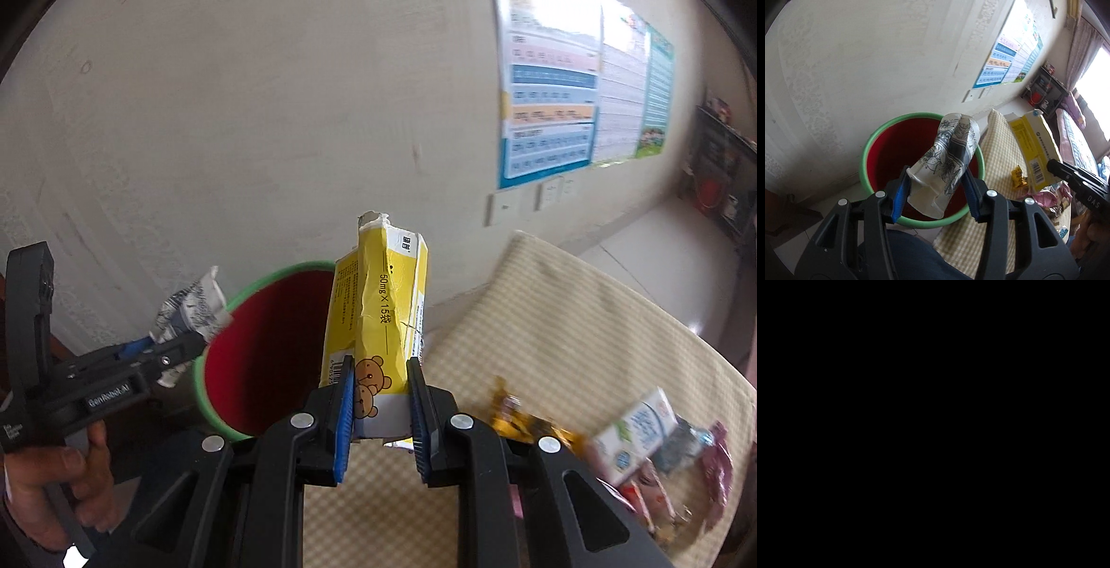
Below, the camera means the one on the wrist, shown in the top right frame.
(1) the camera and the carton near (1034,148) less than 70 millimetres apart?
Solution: no
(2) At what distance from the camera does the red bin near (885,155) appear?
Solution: 13 inches
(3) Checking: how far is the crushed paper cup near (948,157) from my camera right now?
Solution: 4 inches
